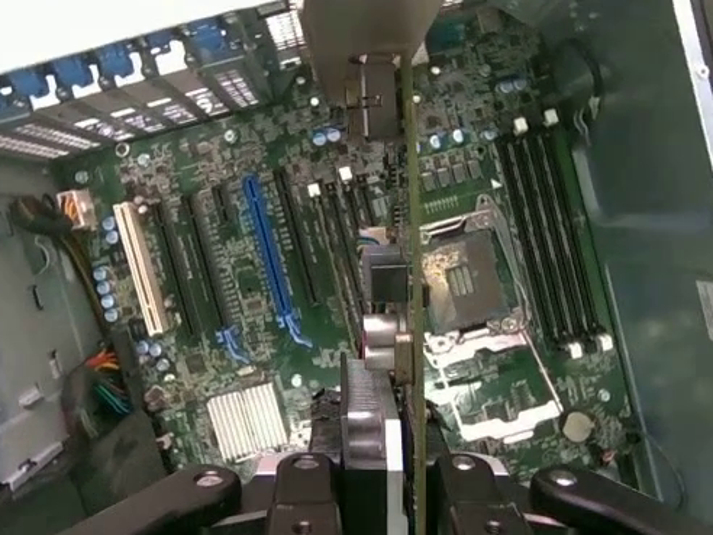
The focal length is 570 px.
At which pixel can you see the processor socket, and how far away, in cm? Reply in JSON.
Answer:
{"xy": [464, 283], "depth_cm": 37.5}

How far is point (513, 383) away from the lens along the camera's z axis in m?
0.38

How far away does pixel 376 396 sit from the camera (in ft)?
0.43

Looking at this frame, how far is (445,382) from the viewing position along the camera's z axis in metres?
0.38

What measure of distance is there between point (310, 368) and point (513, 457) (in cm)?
14.7

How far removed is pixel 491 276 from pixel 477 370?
0.206ft

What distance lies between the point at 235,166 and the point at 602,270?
0.818 feet

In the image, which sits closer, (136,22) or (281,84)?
(136,22)

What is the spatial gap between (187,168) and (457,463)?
0.993ft

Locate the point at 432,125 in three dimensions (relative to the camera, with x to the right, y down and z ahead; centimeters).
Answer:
(4.9, -9.2, 36.7)

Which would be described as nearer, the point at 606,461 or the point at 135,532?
the point at 135,532

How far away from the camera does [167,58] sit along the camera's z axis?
10.04 inches

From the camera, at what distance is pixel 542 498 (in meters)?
0.10

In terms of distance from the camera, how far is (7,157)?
31.4 cm

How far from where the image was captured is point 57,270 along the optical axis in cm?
34.2

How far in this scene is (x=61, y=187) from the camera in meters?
0.36

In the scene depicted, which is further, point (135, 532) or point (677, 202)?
point (677, 202)

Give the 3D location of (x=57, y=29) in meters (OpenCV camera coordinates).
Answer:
(-0.115, -0.091, 0.212)
